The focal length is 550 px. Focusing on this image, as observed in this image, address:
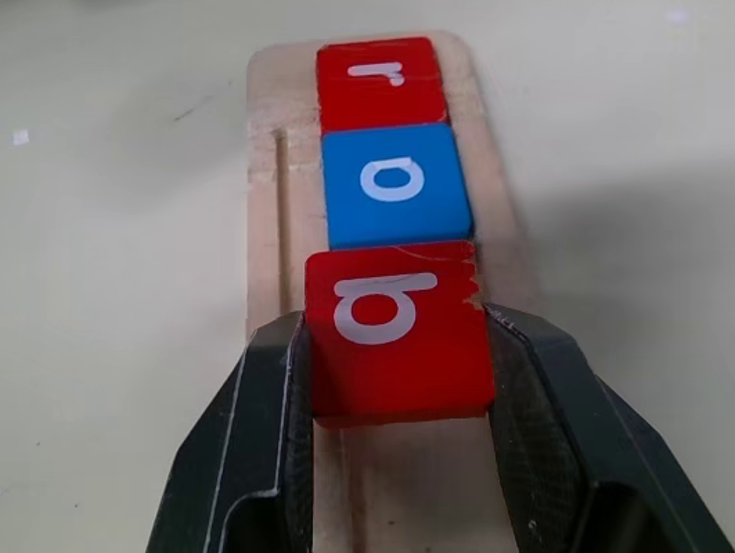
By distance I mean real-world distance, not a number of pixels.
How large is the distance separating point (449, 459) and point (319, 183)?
6.9cm

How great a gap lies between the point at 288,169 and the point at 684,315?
9.3 cm

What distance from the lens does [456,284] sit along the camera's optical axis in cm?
9.9

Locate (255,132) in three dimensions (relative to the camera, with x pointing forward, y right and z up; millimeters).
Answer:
(140, -29, 37)

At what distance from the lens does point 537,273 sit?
12.1 cm

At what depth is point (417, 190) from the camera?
12.2 centimetres

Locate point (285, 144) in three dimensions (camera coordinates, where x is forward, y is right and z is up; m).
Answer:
(0.137, -0.020, 0.033)

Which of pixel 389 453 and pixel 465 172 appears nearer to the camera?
pixel 389 453

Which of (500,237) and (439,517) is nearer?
(439,517)

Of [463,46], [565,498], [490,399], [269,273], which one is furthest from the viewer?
[463,46]

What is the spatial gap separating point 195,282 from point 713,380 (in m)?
0.11

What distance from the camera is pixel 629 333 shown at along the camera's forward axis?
113 mm

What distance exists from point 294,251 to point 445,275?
0.122 ft

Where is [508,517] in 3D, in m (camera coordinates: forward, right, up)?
(0.087, 0.023, -0.039)

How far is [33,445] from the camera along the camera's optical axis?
10.5 cm

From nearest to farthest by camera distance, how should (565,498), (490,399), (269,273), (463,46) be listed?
(565,498) < (490,399) < (269,273) < (463,46)

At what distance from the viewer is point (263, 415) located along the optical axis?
65 mm

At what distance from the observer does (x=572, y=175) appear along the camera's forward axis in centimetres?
13.4

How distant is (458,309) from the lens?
0.316ft

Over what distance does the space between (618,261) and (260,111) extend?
0.309ft

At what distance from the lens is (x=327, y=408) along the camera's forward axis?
3.51 inches

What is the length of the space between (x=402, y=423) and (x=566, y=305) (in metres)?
0.04
